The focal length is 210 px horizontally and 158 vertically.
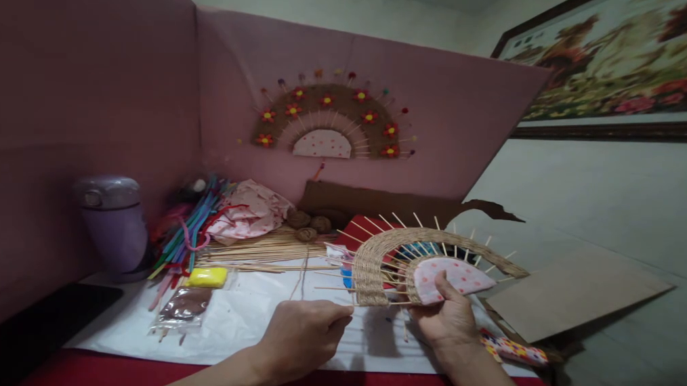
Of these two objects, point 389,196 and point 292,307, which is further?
point 389,196

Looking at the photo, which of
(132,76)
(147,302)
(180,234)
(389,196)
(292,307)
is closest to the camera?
(292,307)

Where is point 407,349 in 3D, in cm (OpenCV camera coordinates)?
(9.3, 30.8, 30.0)

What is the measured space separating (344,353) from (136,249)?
369 millimetres

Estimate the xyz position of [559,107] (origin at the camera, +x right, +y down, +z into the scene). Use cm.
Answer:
(117.3, -61.3, 147.2)

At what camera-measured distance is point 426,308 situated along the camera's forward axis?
0.329 m

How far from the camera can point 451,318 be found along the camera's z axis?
28.4cm

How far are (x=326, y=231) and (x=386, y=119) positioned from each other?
40.3 cm

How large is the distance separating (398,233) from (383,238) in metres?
0.043

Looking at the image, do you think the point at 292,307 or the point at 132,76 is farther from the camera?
the point at 132,76

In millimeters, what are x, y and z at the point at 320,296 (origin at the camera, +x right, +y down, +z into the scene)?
(-42, 252, 363)

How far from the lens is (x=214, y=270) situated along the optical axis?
0.340 m

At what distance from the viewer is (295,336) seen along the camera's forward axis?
183mm

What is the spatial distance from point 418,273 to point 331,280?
17.0 centimetres

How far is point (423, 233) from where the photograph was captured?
44.8 cm

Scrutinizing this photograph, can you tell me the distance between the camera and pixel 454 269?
375 mm

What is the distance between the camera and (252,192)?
55.5 cm

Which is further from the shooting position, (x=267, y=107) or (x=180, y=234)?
(x=267, y=107)

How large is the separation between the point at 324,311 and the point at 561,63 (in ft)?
6.963

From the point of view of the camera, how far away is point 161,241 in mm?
352

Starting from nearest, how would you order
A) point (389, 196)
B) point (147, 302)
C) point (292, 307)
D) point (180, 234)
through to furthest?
point (292, 307), point (147, 302), point (180, 234), point (389, 196)

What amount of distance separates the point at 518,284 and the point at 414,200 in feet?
3.958

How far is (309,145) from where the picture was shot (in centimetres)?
55.5
